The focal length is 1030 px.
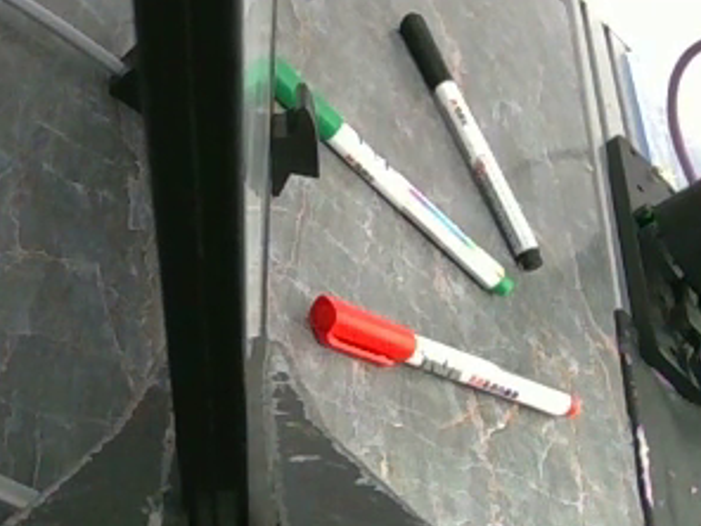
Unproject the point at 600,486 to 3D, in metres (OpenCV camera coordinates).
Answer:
(0.096, 0.087, 0.414)

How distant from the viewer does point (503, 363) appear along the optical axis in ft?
1.339

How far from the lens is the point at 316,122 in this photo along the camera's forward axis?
15.00 inches

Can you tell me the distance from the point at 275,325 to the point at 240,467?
0.747 feet

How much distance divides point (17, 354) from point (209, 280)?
0.178m

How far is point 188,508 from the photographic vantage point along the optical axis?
0.086m

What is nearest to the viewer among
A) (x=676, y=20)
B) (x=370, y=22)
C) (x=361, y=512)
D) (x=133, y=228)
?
(x=361, y=512)

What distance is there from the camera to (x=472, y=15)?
0.605 metres

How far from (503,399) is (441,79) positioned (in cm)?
17.5

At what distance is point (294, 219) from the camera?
35.0 cm

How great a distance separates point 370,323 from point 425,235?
8.9 cm

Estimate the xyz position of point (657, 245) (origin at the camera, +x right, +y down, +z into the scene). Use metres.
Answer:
(0.164, -0.010, 0.578)

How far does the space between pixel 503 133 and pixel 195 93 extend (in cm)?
49.5

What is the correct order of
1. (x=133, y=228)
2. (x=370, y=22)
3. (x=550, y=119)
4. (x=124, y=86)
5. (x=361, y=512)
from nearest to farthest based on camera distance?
(x=361, y=512), (x=133, y=228), (x=124, y=86), (x=370, y=22), (x=550, y=119)

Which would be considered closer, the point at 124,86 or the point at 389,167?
the point at 124,86

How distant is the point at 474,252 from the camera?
424 mm

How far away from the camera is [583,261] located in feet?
1.731

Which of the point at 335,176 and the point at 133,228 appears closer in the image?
the point at 133,228

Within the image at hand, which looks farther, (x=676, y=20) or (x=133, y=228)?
(x=676, y=20)

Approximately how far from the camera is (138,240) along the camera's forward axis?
0.931 ft

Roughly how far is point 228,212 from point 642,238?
1.769ft

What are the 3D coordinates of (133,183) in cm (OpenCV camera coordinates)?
(-6.4, -2.3, 29.5)

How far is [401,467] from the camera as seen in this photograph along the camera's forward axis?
321mm
